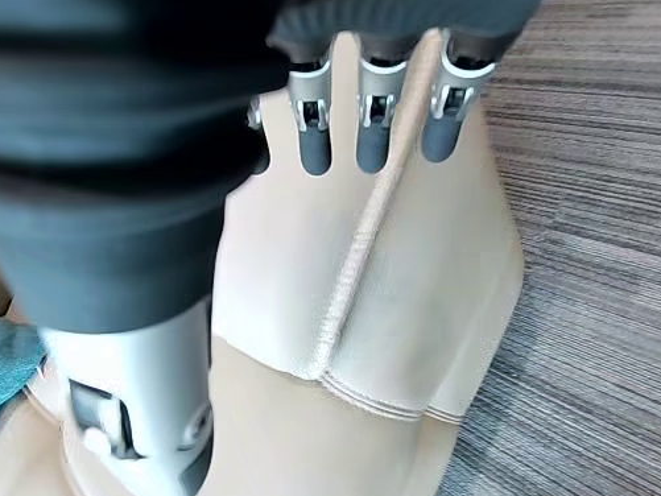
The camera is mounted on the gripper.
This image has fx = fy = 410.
farther target (pixel 519,309, pixel 331,33) ... pixel 519,309
pixel 155,342/pixel 385,60 farther from lens ... pixel 385,60
3D distance between pixel 385,60 and pixel 331,33 (m) ... 0.053
